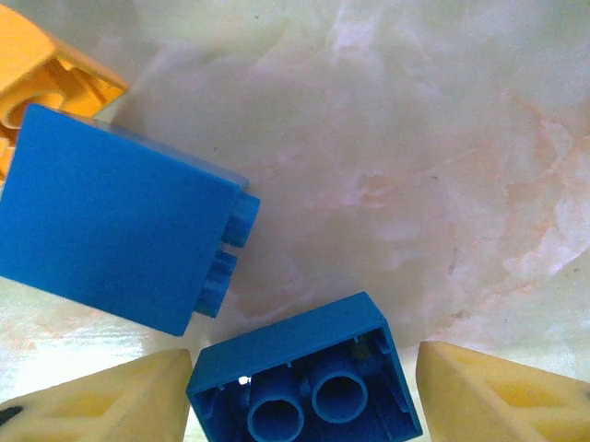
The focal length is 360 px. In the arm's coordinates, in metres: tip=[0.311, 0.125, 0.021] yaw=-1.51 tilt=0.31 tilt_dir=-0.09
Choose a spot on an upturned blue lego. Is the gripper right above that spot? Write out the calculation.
Upturned blue lego: at (295, 340)
Spot straight below the gripper: (304, 362)
Offset right in the picture ≈ -0.003 m
Offset up in the picture ≈ 0.007 m
Picture right, in the arm's axes = (cos(yaw), sin(yaw)) = (cos(-1.51), sin(-1.51)) = (0.061, -0.998)
Picture up, in the arm's axes = (-sin(yaw), cos(yaw)) = (0.998, 0.061)
Move = offset right × picture right + offset up × picture up = -0.003 × (0.061, -0.998) + 0.007 × (0.998, 0.061) = (0.007, 0.003) m
Target = tip + move = (0.311, 0.125) + (0.007, 0.003) = (0.318, 0.128) m
Distance to move = √(0.007² + 0.003²) = 0.008 m
Lined up (within 0.02 m)? 0.008 < 0.02, so yes
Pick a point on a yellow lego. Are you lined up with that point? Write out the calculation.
Yellow lego: at (45, 83)
Spot straight below the gripper: (304, 362)
Offset right in the picture ≈ -0.050 m
Offset up in the picture ≈ 0.067 m
Picture right, in the arm's axes = (cos(yaw), sin(yaw)) = (cos(-1.51), sin(-1.51)) = (0.061, -0.998)
Picture up, in the arm's axes = (-sin(yaw), cos(yaw)) = (0.998, 0.061)
Move = offset right × picture right + offset up × picture up = -0.050 × (0.061, -0.998) + 0.067 × (0.998, 0.061) = (0.064, 0.054) m
Target = tip + move = (0.311, 0.125) + (0.064, 0.054) = (0.375, 0.179) m
Distance to move = √(0.064² + 0.054²) = 0.084 m
Lined up (within 0.02 m)? 0.084 ≥ 0.02, so no
